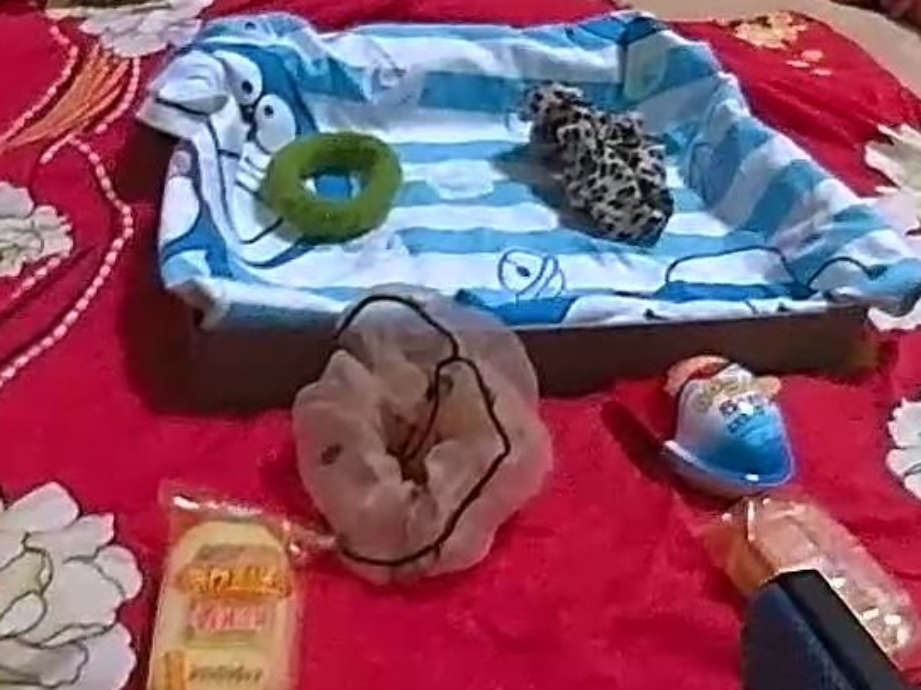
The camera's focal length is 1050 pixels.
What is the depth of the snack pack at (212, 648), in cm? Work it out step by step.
Physical size: about 4.4 cm
Endpoints: (147, 646), (300, 653)
Apparent size = sqrt((300 - 147)^2 + (653 - 646)^2) = 153 px
Distance from the camera = focal length * physical size / apparent size = 1050 * 4.4 / 153 = 30.2 cm
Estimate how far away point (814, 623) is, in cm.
9.5
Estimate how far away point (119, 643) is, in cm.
30.4
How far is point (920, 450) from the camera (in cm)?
39.3
